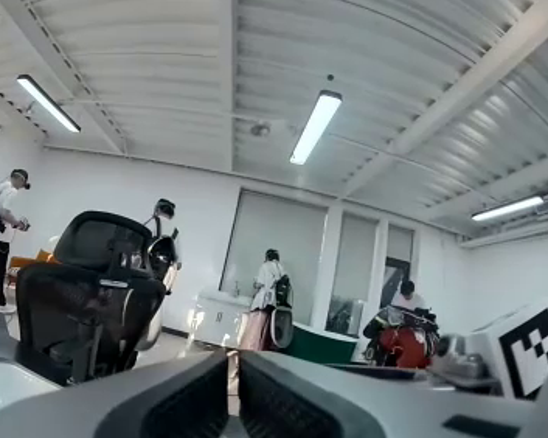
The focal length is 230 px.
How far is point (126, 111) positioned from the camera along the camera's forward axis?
2.603 m

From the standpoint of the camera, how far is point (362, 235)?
416.6 centimetres

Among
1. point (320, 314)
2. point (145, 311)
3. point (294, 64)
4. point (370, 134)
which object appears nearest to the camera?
point (145, 311)

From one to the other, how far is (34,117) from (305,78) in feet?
13.695

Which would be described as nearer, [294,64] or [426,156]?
[294,64]

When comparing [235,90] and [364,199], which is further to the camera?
[364,199]

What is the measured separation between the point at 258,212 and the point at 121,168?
8.105 ft

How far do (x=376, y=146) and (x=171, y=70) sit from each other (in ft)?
7.972

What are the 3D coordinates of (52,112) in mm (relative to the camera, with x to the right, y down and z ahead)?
(-2628, -1392, 1984)

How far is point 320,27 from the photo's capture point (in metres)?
1.498

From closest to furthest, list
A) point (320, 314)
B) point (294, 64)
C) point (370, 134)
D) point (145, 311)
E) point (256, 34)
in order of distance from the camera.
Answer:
1. point (145, 311)
2. point (256, 34)
3. point (294, 64)
4. point (370, 134)
5. point (320, 314)

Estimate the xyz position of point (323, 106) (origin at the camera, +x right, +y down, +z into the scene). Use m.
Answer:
(0.425, -0.930, 1.875)

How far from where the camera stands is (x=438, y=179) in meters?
3.122

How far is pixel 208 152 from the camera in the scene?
138.00 inches

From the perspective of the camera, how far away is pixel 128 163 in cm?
349.4

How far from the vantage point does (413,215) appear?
4202mm

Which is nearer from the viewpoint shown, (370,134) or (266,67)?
(266,67)

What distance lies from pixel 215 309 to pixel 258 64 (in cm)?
285.3

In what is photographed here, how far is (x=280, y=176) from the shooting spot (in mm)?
3811

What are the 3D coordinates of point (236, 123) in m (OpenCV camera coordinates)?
(-0.430, -1.174, 2.749)

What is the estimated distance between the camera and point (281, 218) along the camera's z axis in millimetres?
3924

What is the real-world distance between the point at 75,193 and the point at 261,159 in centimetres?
322.0

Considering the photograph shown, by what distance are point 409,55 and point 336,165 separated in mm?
1885
